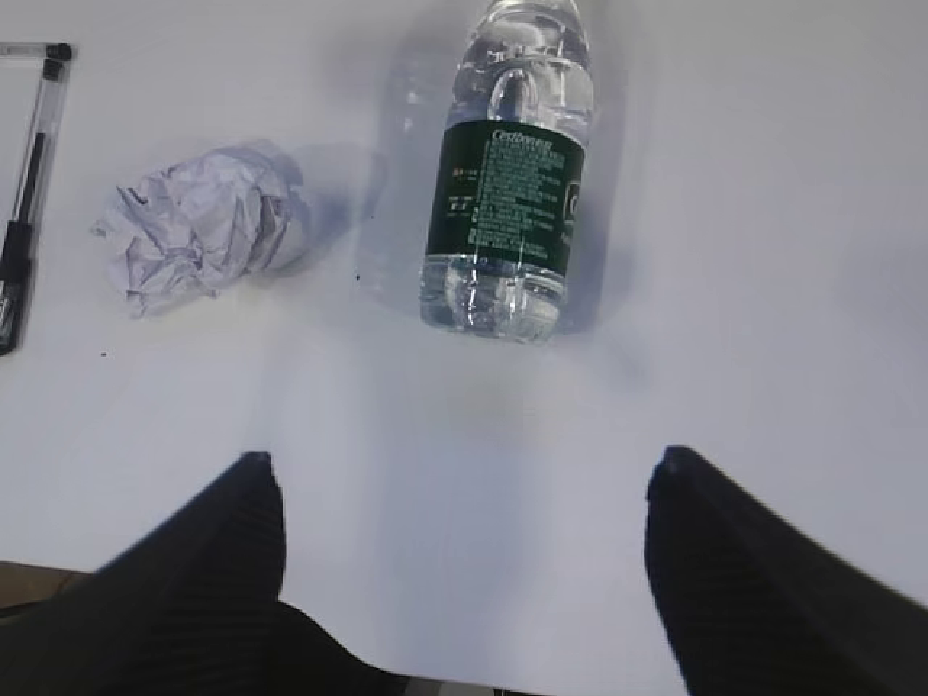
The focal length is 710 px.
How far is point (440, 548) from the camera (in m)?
0.32
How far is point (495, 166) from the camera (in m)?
0.27
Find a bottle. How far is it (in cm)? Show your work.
Position in the image: (500, 232)
Edges: (442, 154), (580, 176)
Span in pixels = √((580 − 442)² + (176 − 154)²) = 140 px
Real span ≈ 5.6 cm
Distance from the camera = focal length × real span ÷ span in pixels = 710 × 5.6 ÷ 140 = 28.4 cm
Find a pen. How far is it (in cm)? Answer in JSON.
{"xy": [21, 228], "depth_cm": 35.0}
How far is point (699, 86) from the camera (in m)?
0.33
